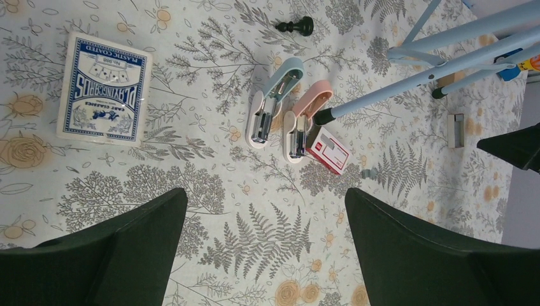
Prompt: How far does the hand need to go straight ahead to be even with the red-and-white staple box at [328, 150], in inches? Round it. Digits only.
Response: 6

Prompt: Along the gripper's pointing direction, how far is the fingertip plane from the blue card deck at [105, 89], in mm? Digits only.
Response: 116

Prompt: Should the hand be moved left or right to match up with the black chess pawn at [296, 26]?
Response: right

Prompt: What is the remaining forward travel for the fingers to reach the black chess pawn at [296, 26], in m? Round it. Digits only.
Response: 0.27

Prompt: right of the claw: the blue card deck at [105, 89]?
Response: no

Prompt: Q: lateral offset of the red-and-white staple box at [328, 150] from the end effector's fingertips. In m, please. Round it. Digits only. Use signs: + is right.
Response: 0.08

